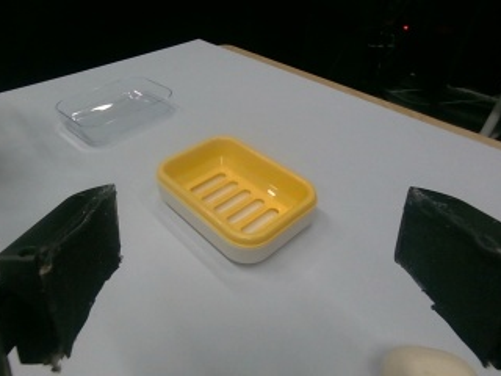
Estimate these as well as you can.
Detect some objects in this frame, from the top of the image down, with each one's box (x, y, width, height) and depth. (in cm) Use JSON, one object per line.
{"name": "clear glass dish", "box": [56, 77, 119, 70], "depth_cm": 46.5}
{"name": "yellow soap dish", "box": [158, 136, 158, 127], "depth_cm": 31.3}

